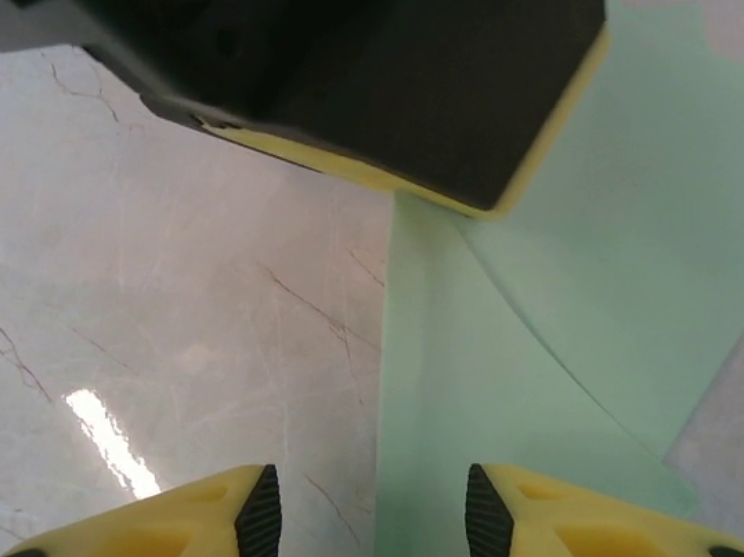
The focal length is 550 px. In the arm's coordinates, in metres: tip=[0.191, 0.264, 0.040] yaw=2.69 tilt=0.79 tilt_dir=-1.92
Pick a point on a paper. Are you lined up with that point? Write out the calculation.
Paper: pixel (664, 216)
Going straight down, the gripper lands at: (387, 488)
Gap right in the picture ~ 0.070 m
Gap up in the picture ~ 0.062 m
Picture right, in the arm's axes = (cos(yaw), sin(yaw)) = (cos(2.69), sin(2.69)) = (-0.900, 0.436)
Picture up, in the arm's axes = (-sin(yaw), cos(yaw)) = (-0.436, -0.900)
Move = gap right * picture right + gap up * picture up = 0.070 * (-0.900, 0.436) + 0.062 * (-0.436, -0.900) = (-0.090, -0.025) m
Target = tip + move = (0.191, 0.264) + (-0.090, -0.025) = (0.101, 0.239) m
Distance to move = sqrt((-0.090)**2 + (-0.025)**2) = 0.093 m
Lined up (within 0.02 m)? 0.093 >= 0.02, so no
